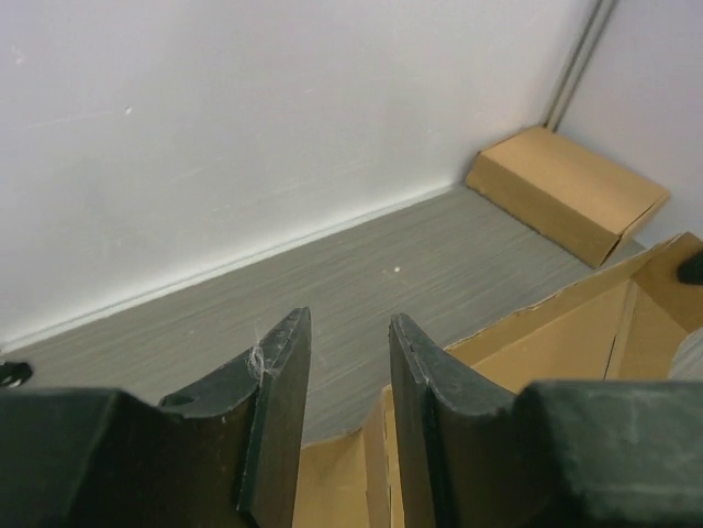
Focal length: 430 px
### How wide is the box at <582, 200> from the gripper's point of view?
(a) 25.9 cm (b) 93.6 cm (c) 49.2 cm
(a) 25.9 cm

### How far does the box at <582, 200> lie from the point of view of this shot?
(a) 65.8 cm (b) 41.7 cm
(a) 65.8 cm

